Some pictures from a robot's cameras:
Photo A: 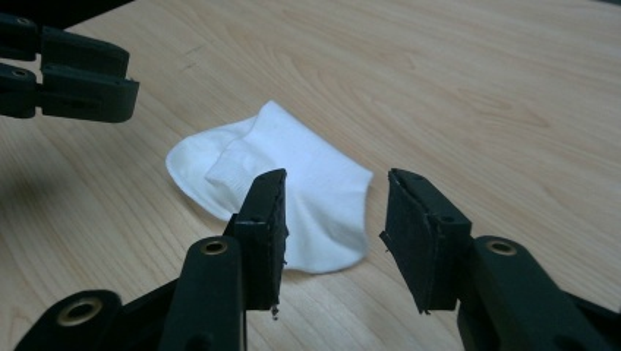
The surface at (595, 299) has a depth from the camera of 13.7 centimeters.
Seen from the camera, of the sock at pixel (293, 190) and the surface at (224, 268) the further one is the sock at pixel (293, 190).
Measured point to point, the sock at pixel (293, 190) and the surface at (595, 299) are 14.4 centimeters apart.
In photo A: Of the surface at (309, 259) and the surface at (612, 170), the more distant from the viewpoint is the surface at (612, 170).
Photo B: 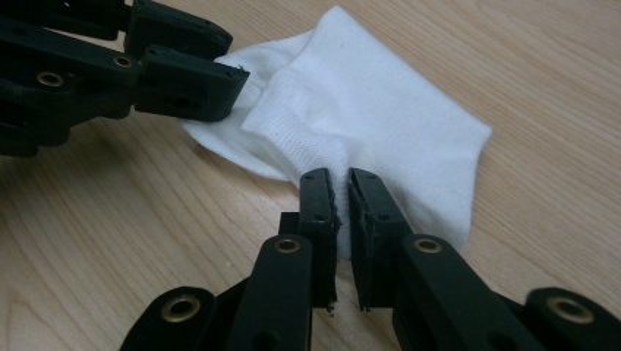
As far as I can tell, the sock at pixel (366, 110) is 10.1 centimeters from the camera.
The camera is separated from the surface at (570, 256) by 9.9 centimeters.
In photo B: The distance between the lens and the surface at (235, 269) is 11.0 centimeters.
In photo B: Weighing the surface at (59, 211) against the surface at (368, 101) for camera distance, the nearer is the surface at (368, 101).
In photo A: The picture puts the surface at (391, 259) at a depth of 15.4 centimeters.
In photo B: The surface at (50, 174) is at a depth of 14.0 centimeters.
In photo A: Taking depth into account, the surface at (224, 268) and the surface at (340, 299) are 9.6 centimeters apart.
